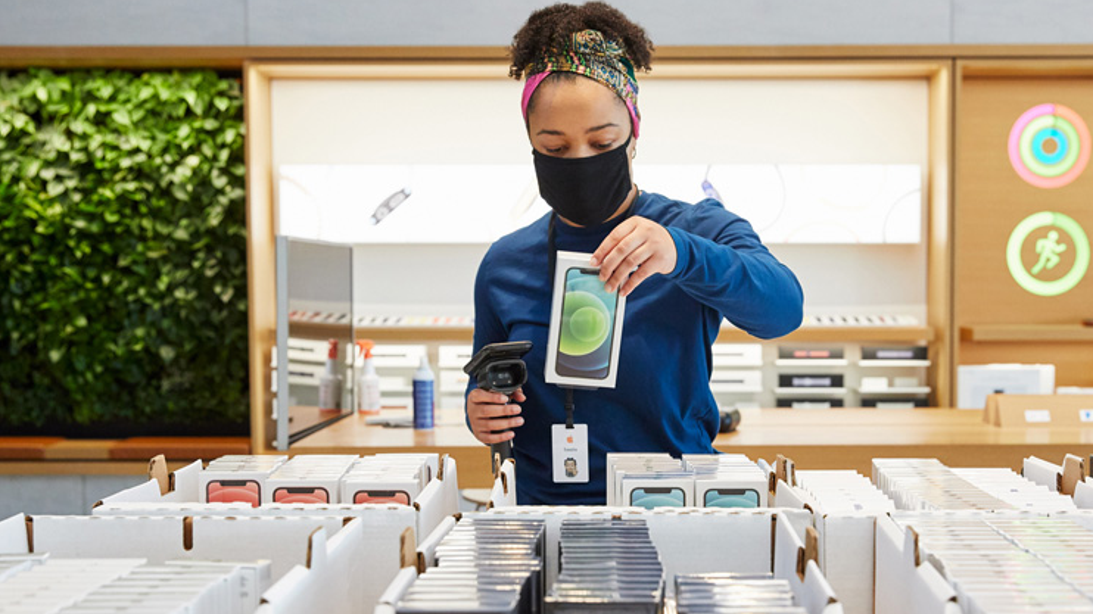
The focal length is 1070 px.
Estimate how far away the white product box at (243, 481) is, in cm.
178.1
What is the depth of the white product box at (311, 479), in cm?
175.0
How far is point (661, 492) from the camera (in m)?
1.614
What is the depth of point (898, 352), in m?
4.762
